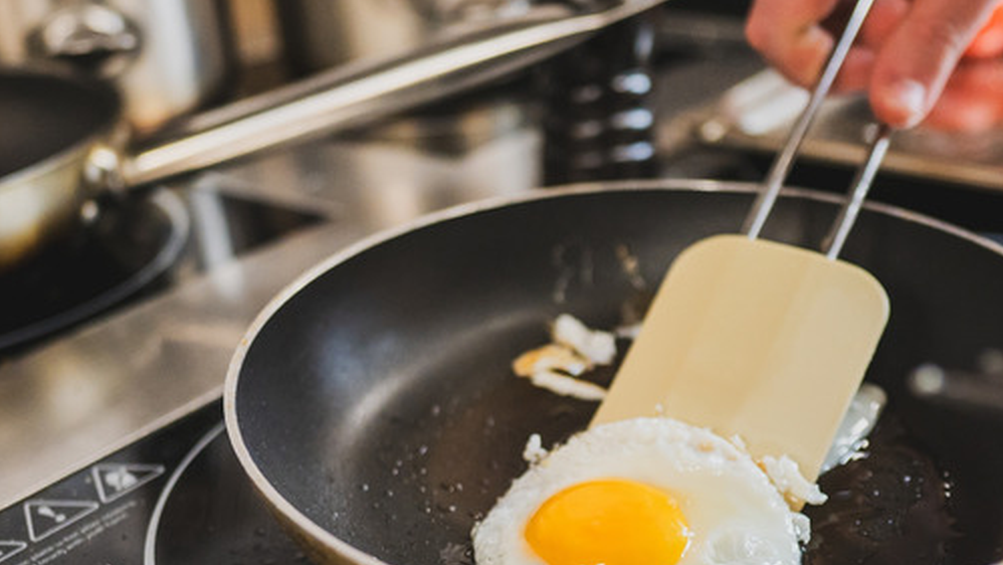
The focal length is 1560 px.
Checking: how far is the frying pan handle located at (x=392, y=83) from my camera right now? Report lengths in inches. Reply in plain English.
The range from the camera to the frying pan handle located at (x=392, y=83) is 22.7 in.
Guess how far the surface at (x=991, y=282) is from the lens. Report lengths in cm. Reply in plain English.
Seen from the camera, the surface at (x=991, y=282) lies at a depth of 54.1 cm.
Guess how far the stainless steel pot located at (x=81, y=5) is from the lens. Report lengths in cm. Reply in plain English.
The distance between the lens and the stainless steel pot located at (x=81, y=5) is 70.5 cm.
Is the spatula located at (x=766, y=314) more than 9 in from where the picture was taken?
yes
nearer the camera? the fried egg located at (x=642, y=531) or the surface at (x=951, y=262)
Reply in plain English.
The nearer to the camera, of the fried egg located at (x=642, y=531) and the surface at (x=951, y=262), is the fried egg located at (x=642, y=531).
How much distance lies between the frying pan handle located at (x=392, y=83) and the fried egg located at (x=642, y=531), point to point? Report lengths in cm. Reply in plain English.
From the frying pan handle located at (x=392, y=83) to the fried egg located at (x=642, y=531) it is 20.9 cm.
